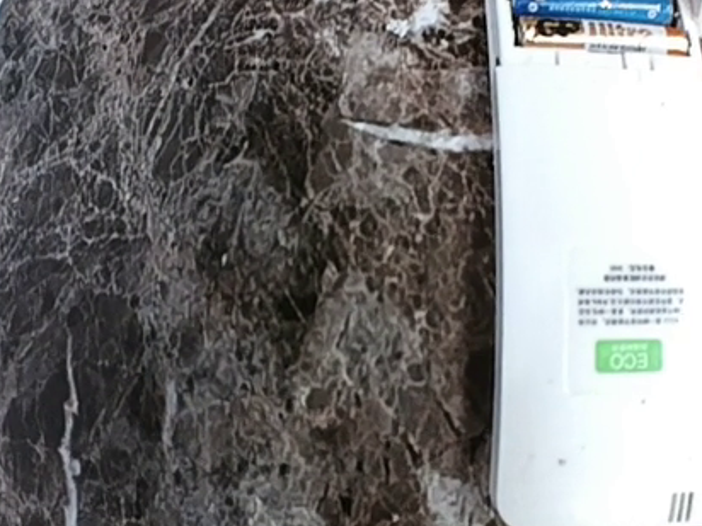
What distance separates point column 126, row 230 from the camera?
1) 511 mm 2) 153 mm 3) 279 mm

2)

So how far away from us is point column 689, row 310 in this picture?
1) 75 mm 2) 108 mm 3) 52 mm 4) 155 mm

2)

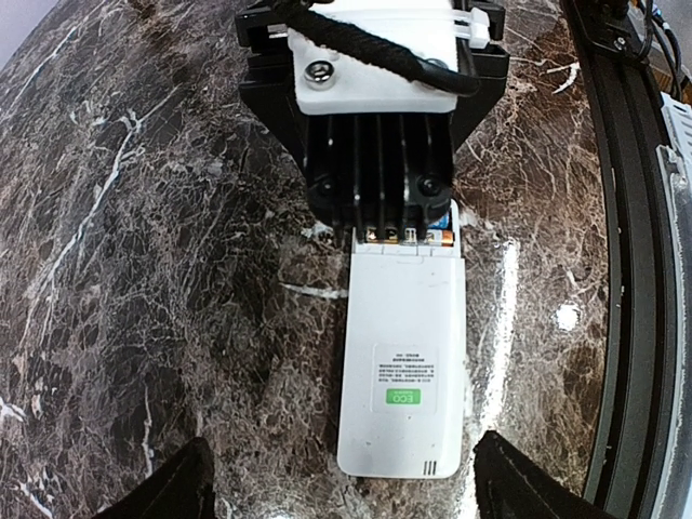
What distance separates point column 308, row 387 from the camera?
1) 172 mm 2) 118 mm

1)

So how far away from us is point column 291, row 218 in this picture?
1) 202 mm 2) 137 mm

1)

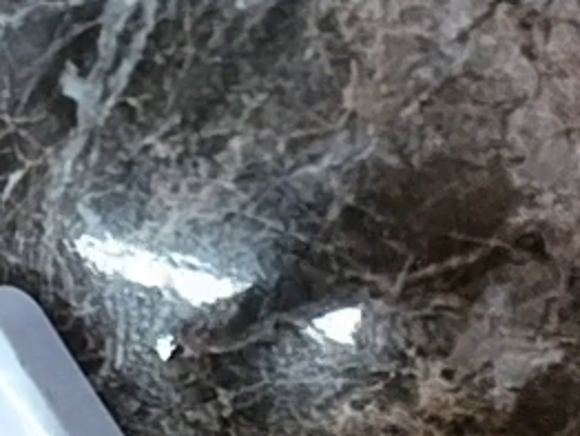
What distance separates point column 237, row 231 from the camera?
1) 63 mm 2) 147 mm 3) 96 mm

3)

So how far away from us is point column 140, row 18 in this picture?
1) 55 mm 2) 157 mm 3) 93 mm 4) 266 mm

3)

